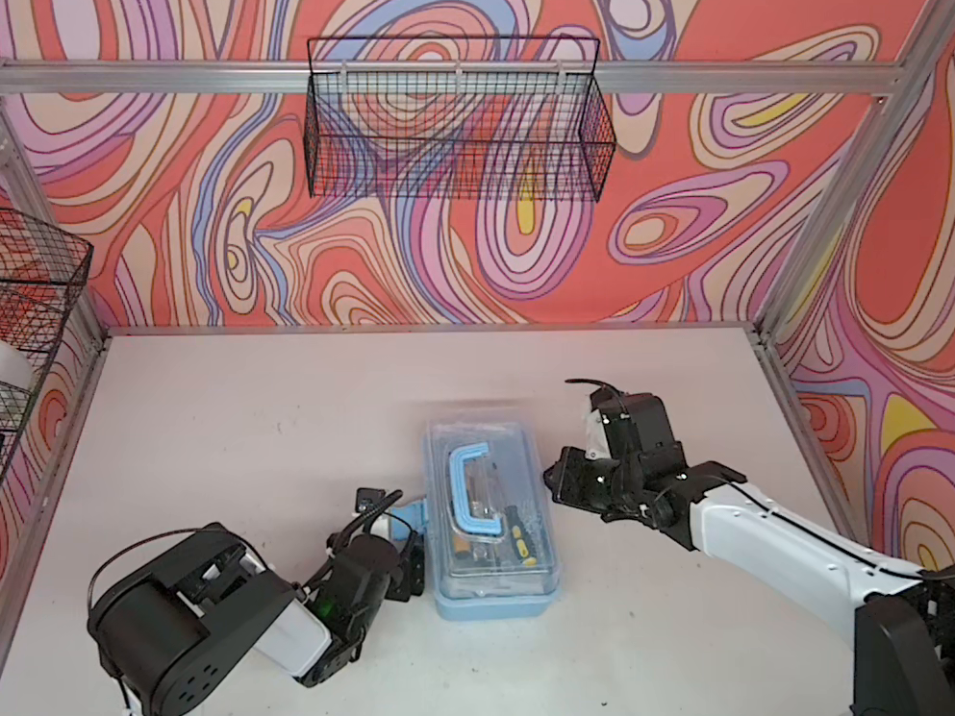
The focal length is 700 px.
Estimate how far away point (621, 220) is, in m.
1.132
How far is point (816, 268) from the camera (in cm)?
115.4
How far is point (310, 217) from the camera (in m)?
1.118
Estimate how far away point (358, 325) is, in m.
1.280
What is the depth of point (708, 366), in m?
1.293
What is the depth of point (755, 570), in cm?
58.2
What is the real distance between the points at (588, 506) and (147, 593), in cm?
50.3
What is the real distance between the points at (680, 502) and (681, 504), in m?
0.002
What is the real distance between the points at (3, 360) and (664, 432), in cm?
69.5
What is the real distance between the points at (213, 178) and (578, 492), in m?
0.703
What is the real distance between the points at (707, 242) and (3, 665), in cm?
119.5
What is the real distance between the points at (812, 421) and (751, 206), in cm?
37.1
